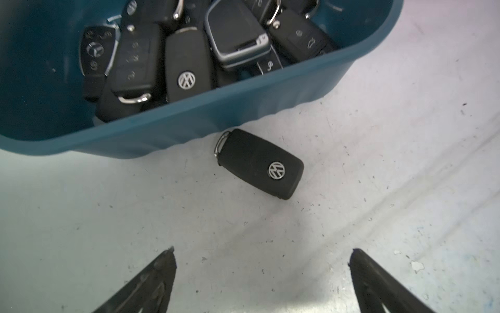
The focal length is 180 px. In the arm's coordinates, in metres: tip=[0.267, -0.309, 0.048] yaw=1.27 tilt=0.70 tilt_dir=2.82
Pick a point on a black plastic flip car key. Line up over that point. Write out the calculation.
Black plastic flip car key: pixel (301, 40)
Spot straight below the gripper: (253, 241)
Offset right in the picture ≈ 0.039 m
Offset up in the picture ≈ 0.142 m
Picture right, in the arm's axes = (cos(yaw), sin(yaw)) = (cos(1.27), sin(1.27)) = (0.296, 0.955)
Picture up, in the arm's axes = (-sin(yaw), cos(yaw)) = (-0.955, 0.296)
Move = offset right × picture right + offset up × picture up = 0.039 × (0.296, 0.955) + 0.142 × (-0.955, 0.296) = (-0.124, 0.079) m
Goal = tip + move = (0.267, -0.309) + (-0.124, 0.079) = (0.143, -0.230) m
Length of the move = √((-0.124)² + 0.079²) = 0.147 m
Already lined up (within 0.02 m)? 0.147 ≥ 0.02, so no
